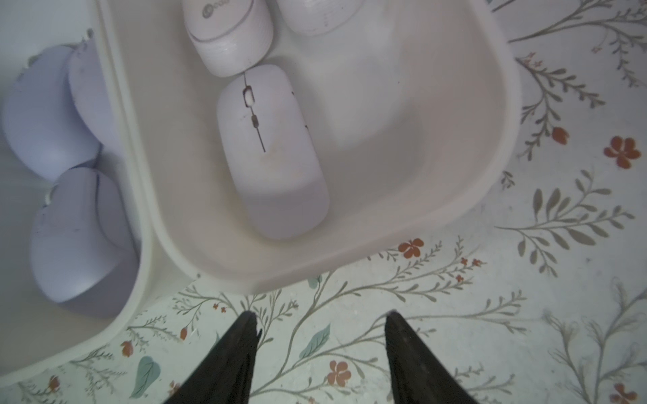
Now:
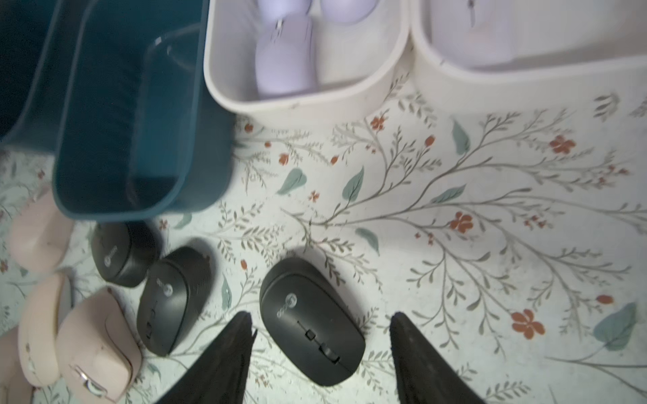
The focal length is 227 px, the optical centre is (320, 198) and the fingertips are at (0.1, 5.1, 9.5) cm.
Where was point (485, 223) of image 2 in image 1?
[362, 367]
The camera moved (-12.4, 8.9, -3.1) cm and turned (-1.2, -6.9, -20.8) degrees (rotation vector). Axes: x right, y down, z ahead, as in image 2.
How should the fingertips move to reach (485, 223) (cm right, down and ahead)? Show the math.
Match in image 1: (362, 367)
Lens distortion: small
With the camera's turn undone = (362, 367) rotated by (1.2, 6.9, 20.8) degrees = (327, 371)
Shift in x = 327 - 485 = -158 px
Pixels from centre = 327 - 320 = 7 px
Depth = (focal length * move right - pixels from centre * move ahead) / shift = (227 * (-12.4) - 7 * (-3.1)) / (-158) = (-2814.8 - (-21.7)) / (-158) = -2793.1 / (-158) = 17.7 cm
Right of the camera: about 12.9 cm
Down from the camera: about 1.8 cm
From the fingertips = (right, down, depth) - fingertips = (12.9, 1.8, 17.7) - (0.1, 5.1, 9.5) = (12.8, -3.3, 8.2) cm
If I closed now, would that point be between the fingertips? no
